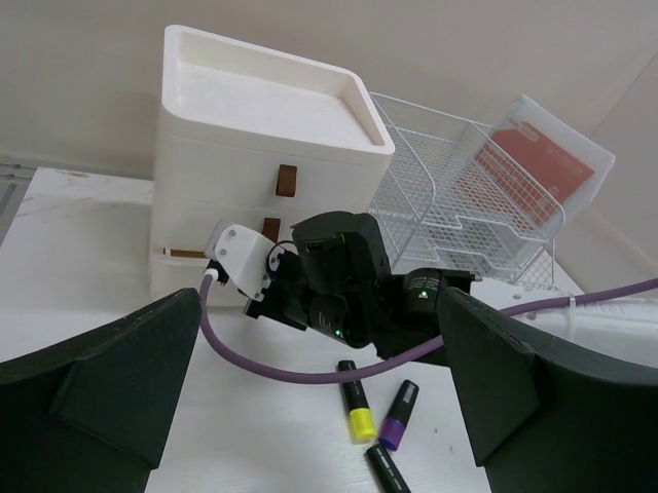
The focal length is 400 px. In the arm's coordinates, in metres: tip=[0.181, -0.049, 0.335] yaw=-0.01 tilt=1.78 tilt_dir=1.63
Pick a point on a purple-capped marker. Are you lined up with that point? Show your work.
Purple-capped marker: at (394, 426)
Where the gripper would land, going straight down: below the picture
Gap right in the picture ≈ 0.193 m
Gap up in the picture ≈ 0.142 m
Picture right, in the arm's axes = (cos(yaw), sin(yaw)) = (cos(-0.01), sin(-0.01)) = (1.000, -0.010)
Picture up, in the arm's axes = (-sin(yaw), cos(yaw)) = (0.010, 1.000)
Move = gap right · picture right + gap up · picture up = 0.193 · (1.000, -0.010) + 0.142 · (0.010, 1.000) = (0.194, 0.140) m
New position = tip + move = (0.181, -0.049) + (0.194, 0.140) = (0.375, 0.091) m
Length of the move = √(0.194² + 0.140²) = 0.239 m
Lined up (within 0.02 m)? 0.239 ≥ 0.02, so no
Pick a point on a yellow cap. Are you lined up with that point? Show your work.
Yellow cap: at (364, 428)
Where the gripper would land, going straight down: below the picture
Gap right in the picture ≈ 0.154 m
Gap up in the picture ≈ 0.134 m
Picture right, in the arm's axes = (cos(yaw), sin(yaw)) = (cos(-0.01), sin(-0.01)) = (1.000, -0.010)
Picture up, in the arm's axes = (-sin(yaw), cos(yaw)) = (0.010, 1.000)
Move = gap right · picture right + gap up · picture up = 0.154 · (1.000, -0.010) + 0.134 · (0.010, 1.000) = (0.155, 0.132) m
New position = tip + move = (0.181, -0.049) + (0.155, 0.132) = (0.336, 0.083) m
Length of the move = √(0.155² + 0.132²) = 0.204 m
Lined up (within 0.02 m)? 0.204 ≥ 0.02, so no
